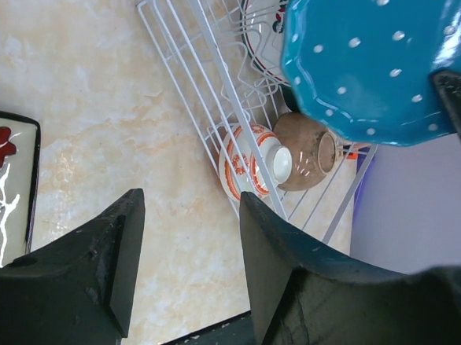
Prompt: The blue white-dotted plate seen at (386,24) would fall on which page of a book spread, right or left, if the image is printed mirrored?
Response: left

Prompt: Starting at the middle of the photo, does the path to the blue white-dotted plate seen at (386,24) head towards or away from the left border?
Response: away from

